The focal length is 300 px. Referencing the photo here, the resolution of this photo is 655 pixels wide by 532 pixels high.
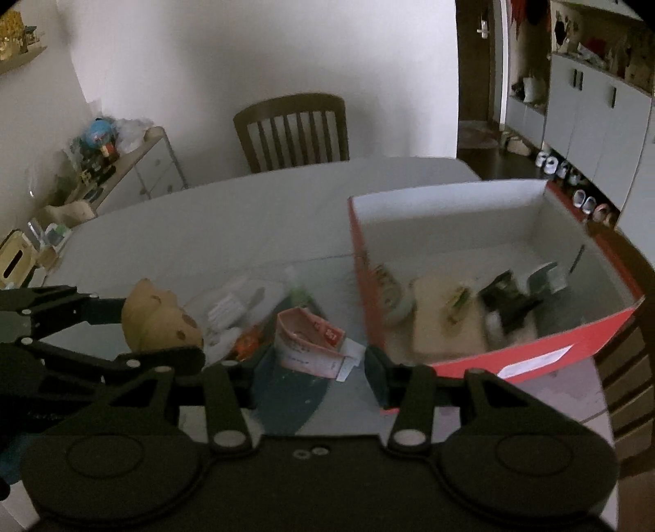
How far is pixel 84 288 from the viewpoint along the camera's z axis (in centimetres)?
48.9

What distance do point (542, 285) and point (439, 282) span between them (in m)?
0.124

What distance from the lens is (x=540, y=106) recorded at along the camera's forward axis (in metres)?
1.774

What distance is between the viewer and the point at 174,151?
1193 millimetres

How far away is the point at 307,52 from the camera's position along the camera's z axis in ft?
3.035

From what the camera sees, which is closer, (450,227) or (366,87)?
(450,227)

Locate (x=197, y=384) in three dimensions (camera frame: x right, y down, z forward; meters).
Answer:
(-0.039, 0.033, 0.086)

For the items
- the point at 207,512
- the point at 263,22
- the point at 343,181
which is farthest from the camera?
the point at 263,22

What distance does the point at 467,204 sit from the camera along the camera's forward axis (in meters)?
0.340

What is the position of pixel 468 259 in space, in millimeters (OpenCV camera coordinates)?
(199, -27, 379)

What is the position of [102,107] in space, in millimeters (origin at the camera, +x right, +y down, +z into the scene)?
(-1002, -789, 957)

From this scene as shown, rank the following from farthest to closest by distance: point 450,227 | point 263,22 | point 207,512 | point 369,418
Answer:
point 263,22 → point 450,227 → point 369,418 → point 207,512

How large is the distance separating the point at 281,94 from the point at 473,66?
2.266 meters

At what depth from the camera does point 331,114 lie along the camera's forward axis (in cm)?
107.5

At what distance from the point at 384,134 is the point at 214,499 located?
1359 millimetres

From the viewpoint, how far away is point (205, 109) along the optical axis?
1070 mm

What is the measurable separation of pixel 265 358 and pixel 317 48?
1.206 meters

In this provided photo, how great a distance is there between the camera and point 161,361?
0.142 metres

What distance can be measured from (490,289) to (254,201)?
1.448ft

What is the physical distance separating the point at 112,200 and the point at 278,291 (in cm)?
78.1

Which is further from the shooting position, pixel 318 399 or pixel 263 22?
pixel 263 22

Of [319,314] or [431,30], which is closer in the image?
[319,314]

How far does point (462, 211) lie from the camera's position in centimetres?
34.8
